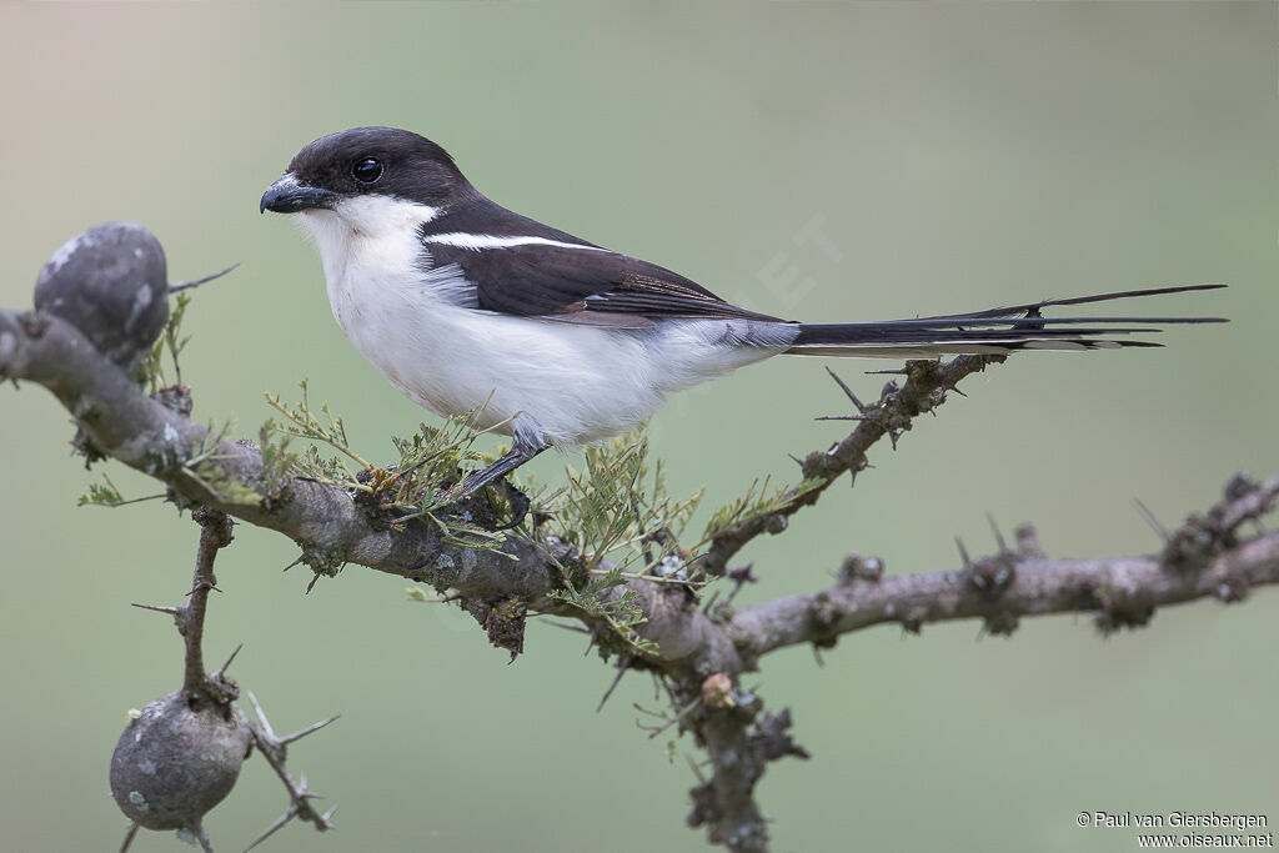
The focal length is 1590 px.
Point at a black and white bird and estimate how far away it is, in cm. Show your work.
Pixel: (568, 305)
Endpoints: (261, 205), (1213, 320)
Apparent span = sqrt((1213 - 261)^2 + (320 - 205)^2) = 959 px
Actual span: about 19.5 cm
Depth = focal length * actual span / apparent span = 1590 * 19.5 / 959 = 32.3 cm
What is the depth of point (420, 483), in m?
0.265
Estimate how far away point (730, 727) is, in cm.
33.3
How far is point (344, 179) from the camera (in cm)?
32.8
